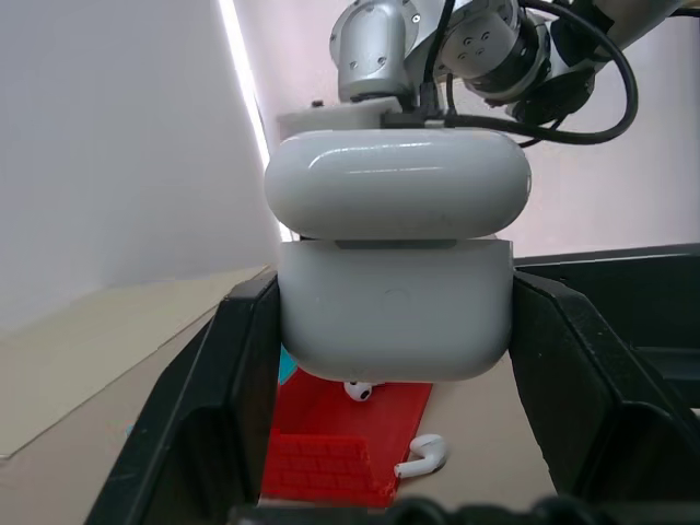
is the camera less than 20 centimeters away from the spot at (342, 318)
True or false?
Answer:
true
Is the spot at (349, 168) at less than 3 centimeters from the camera? True or false?
Answer:
false
How far away from the viewer does the white case located at (395, 264) sit? Answer in a sentence.
Answer:
The scene depth at the white case located at (395, 264) is 8.5 centimeters.
Estimate depth: the spot at (292, 354). Answer in a sentence.
Answer:
Judging by eye, the spot at (292, 354) is 9.2 centimeters from the camera.
how far is it the white case located at (395, 264) to the spot at (573, 469)
Answer in a sentence.
Answer:
In the real scene, the white case located at (395, 264) and the spot at (573, 469) are separated by 4.5 centimeters, point to point.
